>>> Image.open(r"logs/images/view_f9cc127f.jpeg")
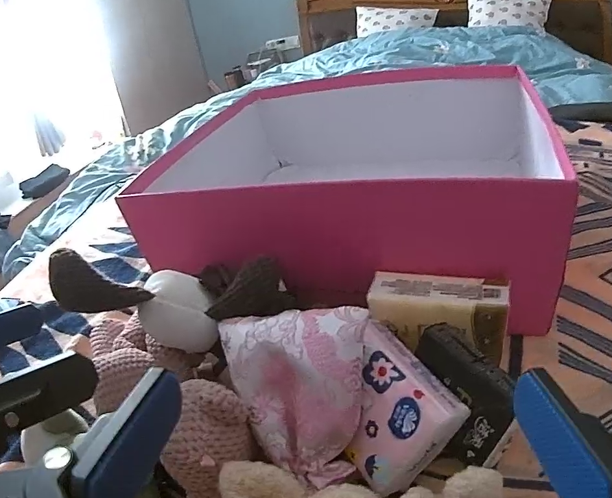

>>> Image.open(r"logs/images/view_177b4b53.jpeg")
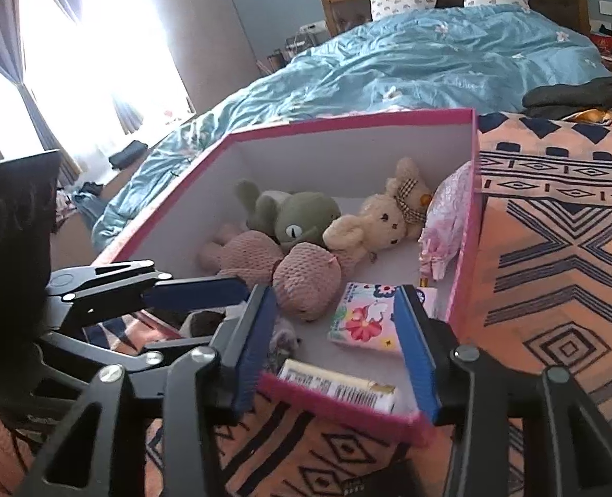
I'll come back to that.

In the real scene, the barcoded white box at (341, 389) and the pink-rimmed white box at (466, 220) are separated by 117 mm, point to point.
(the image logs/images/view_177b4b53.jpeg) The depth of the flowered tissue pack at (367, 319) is 224 mm.
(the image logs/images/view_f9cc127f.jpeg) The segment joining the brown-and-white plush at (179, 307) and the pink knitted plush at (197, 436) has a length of 65 mm.
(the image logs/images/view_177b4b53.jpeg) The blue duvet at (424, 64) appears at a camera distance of 807 mm.
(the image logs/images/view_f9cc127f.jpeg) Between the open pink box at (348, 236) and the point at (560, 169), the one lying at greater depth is the open pink box at (348, 236).
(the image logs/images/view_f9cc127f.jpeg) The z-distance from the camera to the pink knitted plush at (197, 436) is 153 mm.
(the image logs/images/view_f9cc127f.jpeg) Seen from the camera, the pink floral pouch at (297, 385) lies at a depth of 161 mm.
